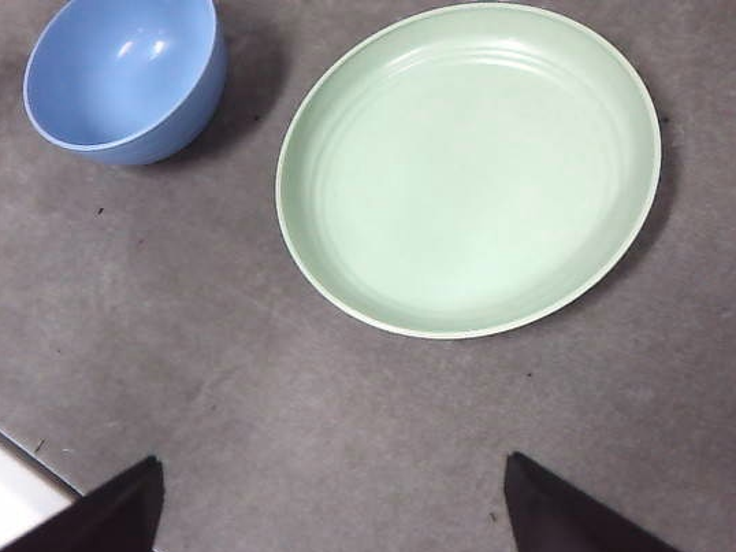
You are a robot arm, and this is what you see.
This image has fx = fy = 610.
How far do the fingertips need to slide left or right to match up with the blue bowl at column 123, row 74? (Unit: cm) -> About 14.9 centimetres to the left.
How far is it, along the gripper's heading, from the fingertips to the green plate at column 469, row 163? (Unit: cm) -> The green plate is 26.2 centimetres ahead.
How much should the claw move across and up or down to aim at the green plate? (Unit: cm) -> Move 7.8 centimetres to the right and 3.1 centimetres up to align with the green plate.
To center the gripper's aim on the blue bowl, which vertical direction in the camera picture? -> Should be up.
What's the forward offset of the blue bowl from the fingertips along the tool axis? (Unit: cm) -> It's 37.0 centimetres.
